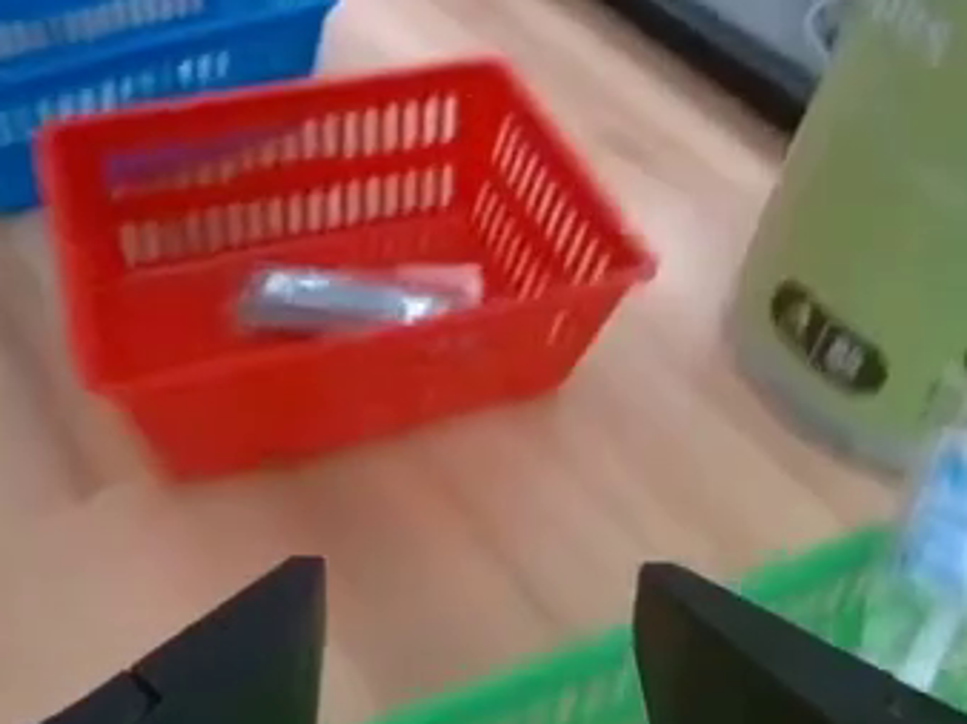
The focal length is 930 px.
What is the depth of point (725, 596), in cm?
9.4
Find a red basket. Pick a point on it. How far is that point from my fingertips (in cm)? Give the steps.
Where the fingertips would meet: at (502, 591), depth ≈ 10.9 cm
Red basket: at (379, 170), depth ≈ 32.0 cm
Forward = object depth - fingertip depth = 32.0 - 10.9 = 21.1 cm
Right of the fingertips ≈ -2.2 cm
Down from the fingertips ≈ -10.9 cm
Straight-line distance = √(forward² + right² + down²) = √(21.1² + (-2.2)² + (-10.9)²) = 23.9 cm
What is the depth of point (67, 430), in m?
0.277
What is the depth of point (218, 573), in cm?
25.1
